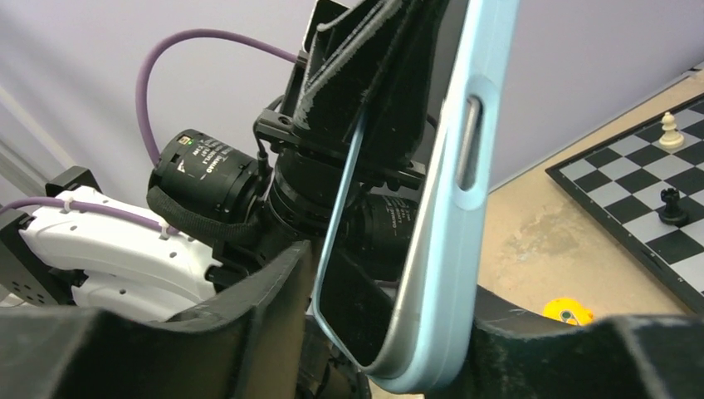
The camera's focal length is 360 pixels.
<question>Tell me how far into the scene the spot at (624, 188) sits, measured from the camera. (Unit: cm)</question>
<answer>45 centimetres</answer>
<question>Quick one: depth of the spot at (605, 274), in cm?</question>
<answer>40 centimetres</answer>
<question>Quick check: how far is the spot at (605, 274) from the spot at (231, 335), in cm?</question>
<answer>45 centimetres</answer>
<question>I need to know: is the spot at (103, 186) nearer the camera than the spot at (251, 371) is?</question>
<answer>No</answer>
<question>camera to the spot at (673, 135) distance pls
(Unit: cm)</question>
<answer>45 centimetres</answer>
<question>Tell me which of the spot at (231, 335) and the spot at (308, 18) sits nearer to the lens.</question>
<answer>The spot at (231, 335)</answer>
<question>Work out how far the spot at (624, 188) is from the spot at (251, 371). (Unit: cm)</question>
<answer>52 centimetres</answer>
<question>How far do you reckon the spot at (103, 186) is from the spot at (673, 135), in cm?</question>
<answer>86 centimetres</answer>
